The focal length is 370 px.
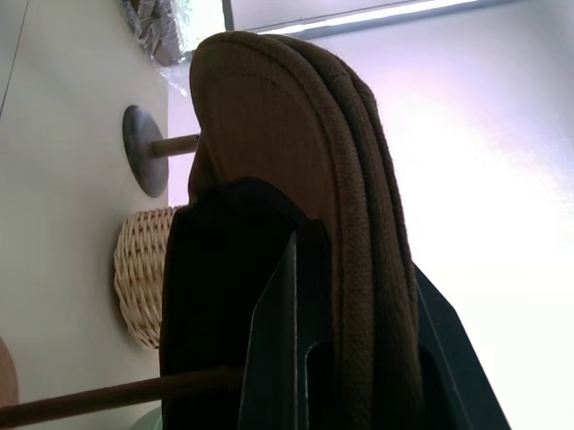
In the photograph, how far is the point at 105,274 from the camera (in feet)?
1.371

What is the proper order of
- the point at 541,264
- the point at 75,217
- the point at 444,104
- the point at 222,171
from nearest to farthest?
the point at 222,171
the point at 75,217
the point at 541,264
the point at 444,104

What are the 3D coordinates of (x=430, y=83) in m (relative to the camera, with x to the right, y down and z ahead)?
(0.324, -0.299, 0.824)

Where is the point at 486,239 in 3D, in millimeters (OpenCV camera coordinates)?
(382, 47, 699)

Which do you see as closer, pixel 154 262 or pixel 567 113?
pixel 154 262

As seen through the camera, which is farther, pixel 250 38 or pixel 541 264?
pixel 541 264

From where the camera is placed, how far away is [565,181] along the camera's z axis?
722 millimetres

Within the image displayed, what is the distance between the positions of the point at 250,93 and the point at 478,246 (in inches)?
27.61

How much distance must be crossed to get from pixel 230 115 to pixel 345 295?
0.276ft

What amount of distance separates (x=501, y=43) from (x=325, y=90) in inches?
38.47

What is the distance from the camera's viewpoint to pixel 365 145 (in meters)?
0.063

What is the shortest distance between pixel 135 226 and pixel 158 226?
0.095 ft

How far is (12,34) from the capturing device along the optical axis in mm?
328

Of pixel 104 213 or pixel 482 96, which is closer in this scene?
pixel 104 213

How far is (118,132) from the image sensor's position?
1.698 feet

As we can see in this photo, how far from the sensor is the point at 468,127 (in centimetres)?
78.3

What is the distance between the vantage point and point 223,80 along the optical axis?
11.1 centimetres

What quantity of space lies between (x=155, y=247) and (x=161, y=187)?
0.779 feet

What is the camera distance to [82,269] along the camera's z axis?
1.235 ft

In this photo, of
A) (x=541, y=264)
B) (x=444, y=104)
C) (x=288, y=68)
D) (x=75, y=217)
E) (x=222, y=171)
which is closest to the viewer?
(x=288, y=68)

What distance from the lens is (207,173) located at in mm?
164

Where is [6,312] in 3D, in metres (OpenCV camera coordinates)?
(-0.212, 0.073, 0.271)

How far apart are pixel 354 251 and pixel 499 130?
858 millimetres
